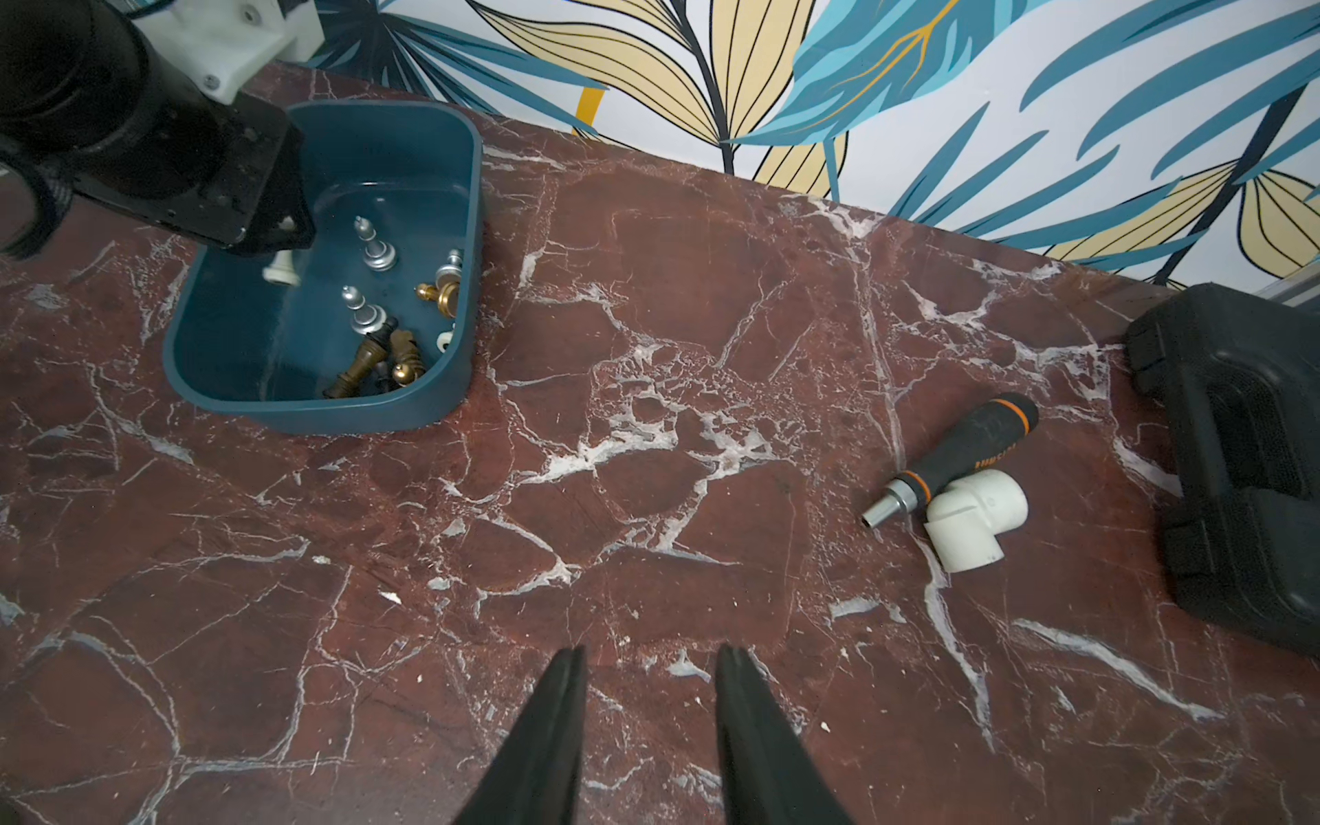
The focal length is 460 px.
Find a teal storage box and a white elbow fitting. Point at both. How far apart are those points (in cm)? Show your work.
Teal storage box: pixel (263, 342), depth ≈ 32.6 cm
White elbow fitting: pixel (978, 508), depth ≈ 29.7 cm
Difference across the image ≈ 49.3 cm
Depth difference = 32.6 − 29.7 = 2.9 cm
Distance = √(difference across the image² + depth difference²) = √(49.3² + 2.9²) = 49.4 cm
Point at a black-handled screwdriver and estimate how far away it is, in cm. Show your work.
Pixel: (983, 436)
Edges: (875, 526), (1028, 398)
Size in pixels = √((1028 − 875)² + (526 − 398)²) = 199 px
True size ≈ 14.7 cm
Distance from the camera = focal length × true size ÷ size in pixels = 460 × 14.7 ÷ 199 = 34.0 cm
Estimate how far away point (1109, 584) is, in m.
0.318
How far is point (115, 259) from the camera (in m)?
0.359
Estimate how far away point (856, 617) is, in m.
0.296
